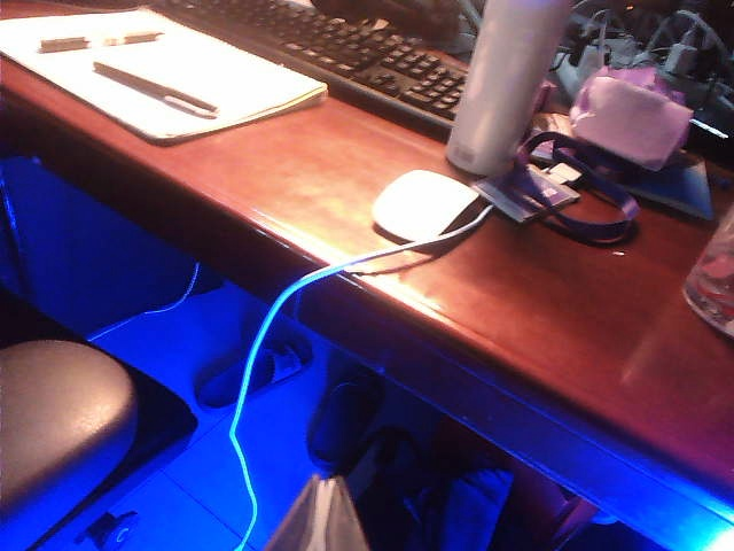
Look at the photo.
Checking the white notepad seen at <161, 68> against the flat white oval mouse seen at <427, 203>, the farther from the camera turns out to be the white notepad.
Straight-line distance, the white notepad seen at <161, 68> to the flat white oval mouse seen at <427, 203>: 0.315 m.
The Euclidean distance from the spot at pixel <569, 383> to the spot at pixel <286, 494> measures 0.859 m.
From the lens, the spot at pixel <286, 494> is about 1.017 m away.
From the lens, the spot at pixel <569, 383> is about 0.292 m away.
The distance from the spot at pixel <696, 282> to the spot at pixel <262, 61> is 0.488 m.
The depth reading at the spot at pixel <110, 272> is 1.152 m.
